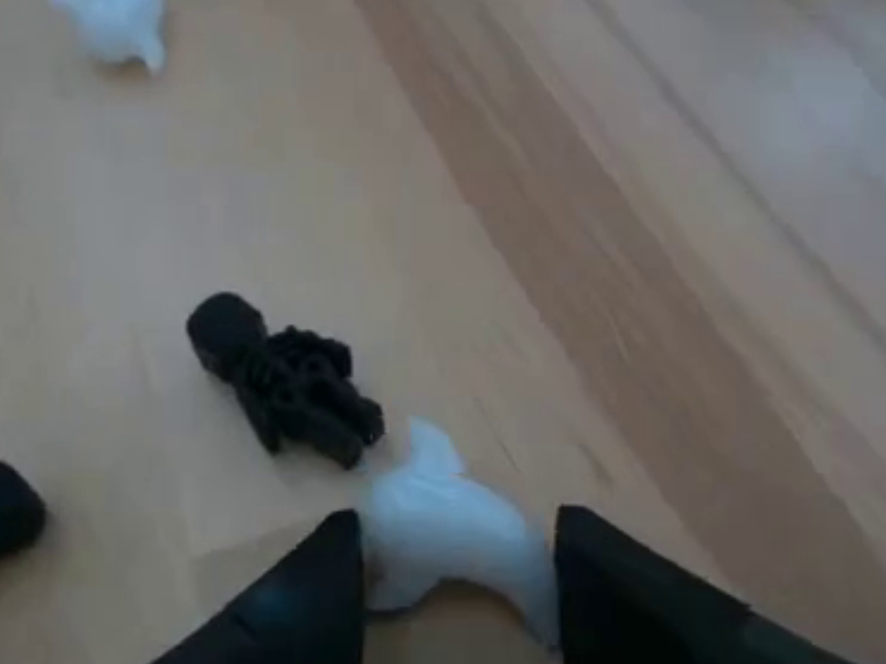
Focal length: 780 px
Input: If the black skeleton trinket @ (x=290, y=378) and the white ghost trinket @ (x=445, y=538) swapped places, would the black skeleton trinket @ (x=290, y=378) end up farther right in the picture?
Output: yes
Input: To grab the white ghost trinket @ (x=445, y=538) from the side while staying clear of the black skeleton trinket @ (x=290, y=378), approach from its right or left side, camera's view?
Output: right
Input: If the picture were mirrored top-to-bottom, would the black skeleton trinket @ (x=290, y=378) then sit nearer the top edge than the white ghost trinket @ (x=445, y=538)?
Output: no
